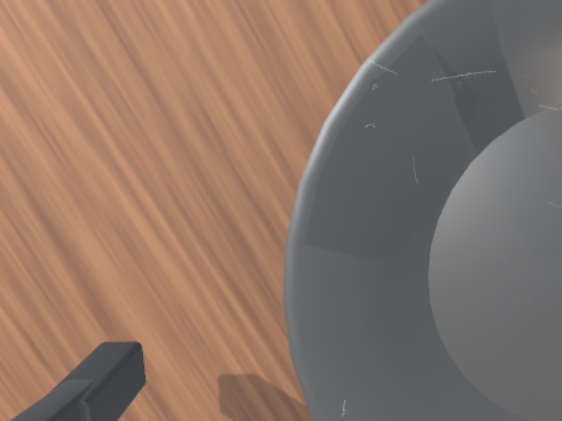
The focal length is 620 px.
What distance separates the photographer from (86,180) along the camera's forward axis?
0.527ft

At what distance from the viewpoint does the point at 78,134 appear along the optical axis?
6.25 inches

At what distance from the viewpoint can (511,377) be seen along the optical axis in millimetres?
152

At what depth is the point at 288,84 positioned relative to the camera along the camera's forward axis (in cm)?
15.1

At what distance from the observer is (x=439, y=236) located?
14.8cm

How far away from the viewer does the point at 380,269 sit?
0.144 meters

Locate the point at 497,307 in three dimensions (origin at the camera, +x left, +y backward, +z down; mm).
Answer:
(-54, -149, 24)

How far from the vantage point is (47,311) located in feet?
0.549

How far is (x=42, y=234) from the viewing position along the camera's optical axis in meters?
0.164

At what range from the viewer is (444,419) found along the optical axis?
0.150 meters
